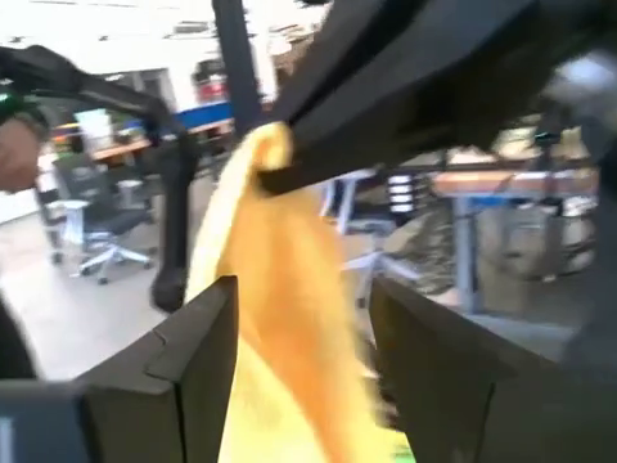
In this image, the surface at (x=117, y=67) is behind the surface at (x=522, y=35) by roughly 4.517 m.
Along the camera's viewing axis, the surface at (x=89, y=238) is 3.578 m out.
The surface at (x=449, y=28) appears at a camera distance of 0.110 m.
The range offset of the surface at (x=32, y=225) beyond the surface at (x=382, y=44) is 4.815 m.
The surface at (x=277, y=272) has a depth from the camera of 0.119 m.
